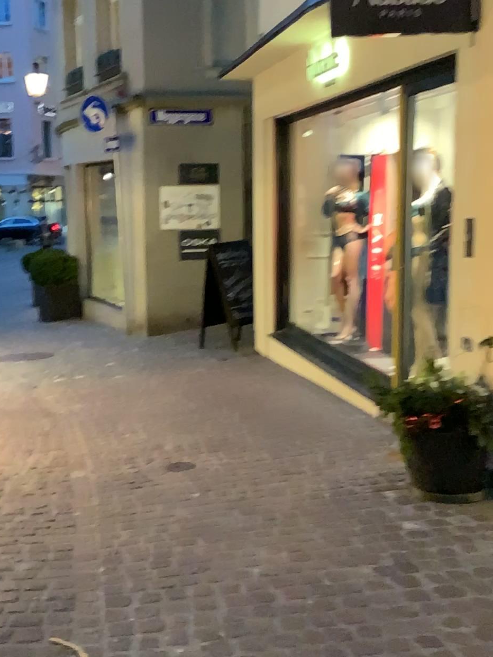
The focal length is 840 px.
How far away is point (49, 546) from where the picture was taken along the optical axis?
3635 mm

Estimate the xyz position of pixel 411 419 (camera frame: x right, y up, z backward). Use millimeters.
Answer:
(793, -438, -4148)

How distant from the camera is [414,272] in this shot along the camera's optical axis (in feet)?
16.6

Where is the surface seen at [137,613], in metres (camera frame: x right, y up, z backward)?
(-0.38, -1.00, -2.98)

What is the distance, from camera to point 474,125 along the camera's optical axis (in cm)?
425

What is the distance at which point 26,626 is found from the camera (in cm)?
289

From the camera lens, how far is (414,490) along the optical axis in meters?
4.22

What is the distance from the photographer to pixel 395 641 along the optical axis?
277 centimetres

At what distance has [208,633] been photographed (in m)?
2.83

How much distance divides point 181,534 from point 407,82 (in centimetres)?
281

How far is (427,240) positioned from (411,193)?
1.06 feet

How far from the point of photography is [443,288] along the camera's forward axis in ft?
15.6

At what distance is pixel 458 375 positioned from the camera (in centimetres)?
459

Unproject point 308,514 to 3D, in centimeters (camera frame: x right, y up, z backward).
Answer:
(28, -87, -399)
